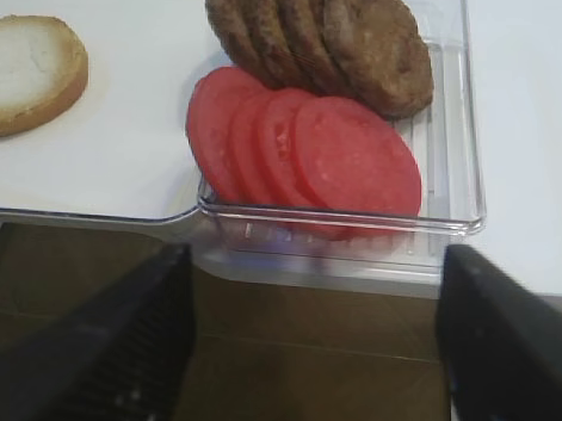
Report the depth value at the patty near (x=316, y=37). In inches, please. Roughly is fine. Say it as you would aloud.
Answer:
twelve inches
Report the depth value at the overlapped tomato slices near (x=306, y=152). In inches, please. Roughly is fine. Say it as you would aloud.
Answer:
eleven inches
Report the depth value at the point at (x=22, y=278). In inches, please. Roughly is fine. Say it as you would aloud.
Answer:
fifty-one inches
